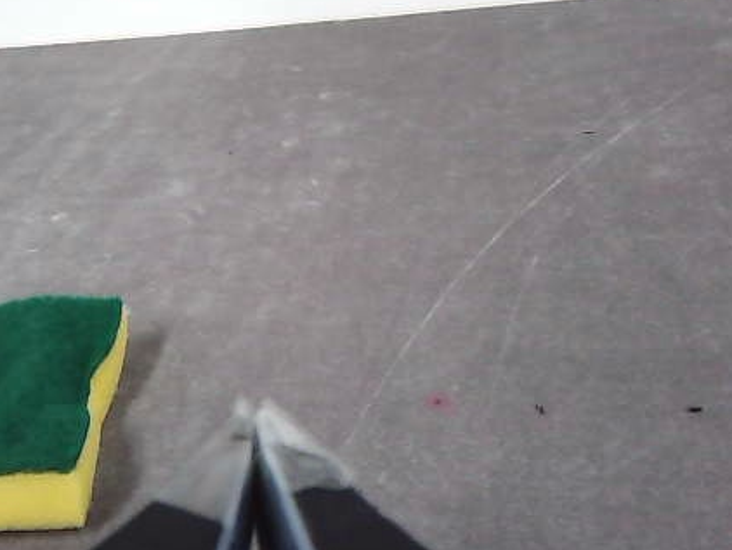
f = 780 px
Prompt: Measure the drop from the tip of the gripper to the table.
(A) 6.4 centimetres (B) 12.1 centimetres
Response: B

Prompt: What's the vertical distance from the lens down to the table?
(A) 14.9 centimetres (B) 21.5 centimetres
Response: B

